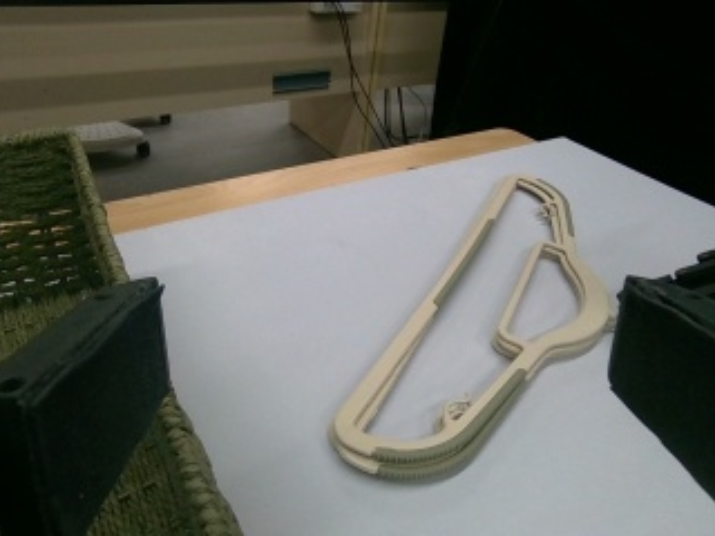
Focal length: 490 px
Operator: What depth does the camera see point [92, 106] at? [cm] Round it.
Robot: 130 centimetres
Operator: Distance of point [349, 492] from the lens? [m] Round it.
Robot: 0.26 metres
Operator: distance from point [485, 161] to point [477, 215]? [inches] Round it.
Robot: 6 inches
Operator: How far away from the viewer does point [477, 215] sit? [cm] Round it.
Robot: 51 centimetres
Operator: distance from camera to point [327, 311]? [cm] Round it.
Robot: 37 centimetres
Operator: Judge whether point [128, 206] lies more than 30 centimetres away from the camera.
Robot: yes
